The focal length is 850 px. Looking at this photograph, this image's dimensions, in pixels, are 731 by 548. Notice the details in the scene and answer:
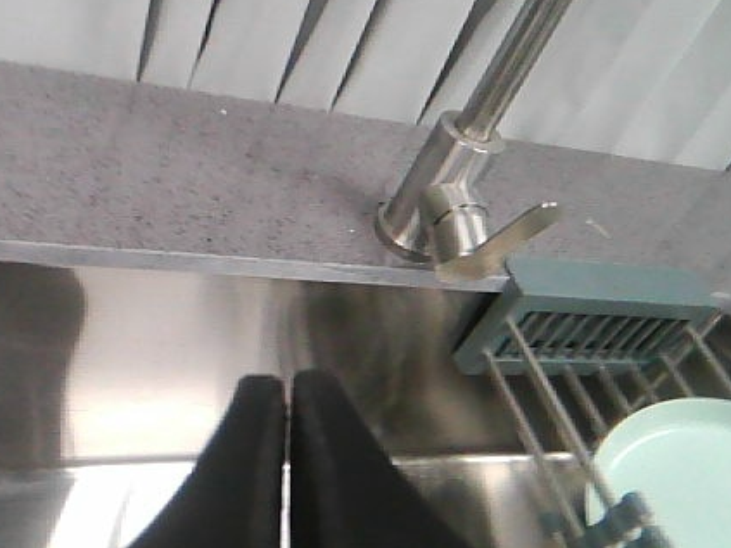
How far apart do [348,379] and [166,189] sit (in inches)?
7.70

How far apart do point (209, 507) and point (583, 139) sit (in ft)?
2.465

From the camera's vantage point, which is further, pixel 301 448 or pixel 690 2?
pixel 690 2

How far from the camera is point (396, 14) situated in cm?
62.0

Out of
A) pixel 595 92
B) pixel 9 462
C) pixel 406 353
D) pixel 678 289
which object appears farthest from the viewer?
pixel 595 92

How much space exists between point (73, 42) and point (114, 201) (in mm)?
139

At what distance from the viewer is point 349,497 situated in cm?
8.5

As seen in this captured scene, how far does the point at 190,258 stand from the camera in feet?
1.613

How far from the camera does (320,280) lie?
0.537 m

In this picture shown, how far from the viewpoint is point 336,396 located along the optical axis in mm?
109

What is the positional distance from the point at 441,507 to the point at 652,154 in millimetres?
397

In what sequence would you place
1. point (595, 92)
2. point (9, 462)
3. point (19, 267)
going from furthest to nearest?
point (595, 92) > point (9, 462) > point (19, 267)

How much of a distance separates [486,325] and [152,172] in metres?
0.258

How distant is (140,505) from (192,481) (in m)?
0.534

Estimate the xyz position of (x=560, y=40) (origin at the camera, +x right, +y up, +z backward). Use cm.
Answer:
(15.8, 19.0, -70.2)

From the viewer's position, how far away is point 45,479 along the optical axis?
56.5 centimetres

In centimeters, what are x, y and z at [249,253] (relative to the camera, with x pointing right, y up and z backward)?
(-7.0, 1.2, -51.2)

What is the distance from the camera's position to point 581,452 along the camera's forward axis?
55.1 centimetres

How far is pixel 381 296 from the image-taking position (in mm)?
567

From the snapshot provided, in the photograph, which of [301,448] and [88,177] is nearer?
[301,448]

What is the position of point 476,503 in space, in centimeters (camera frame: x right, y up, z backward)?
(8.4, -17.8, -69.0)

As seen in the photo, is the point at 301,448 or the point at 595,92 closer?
the point at 301,448

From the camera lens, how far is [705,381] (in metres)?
0.690
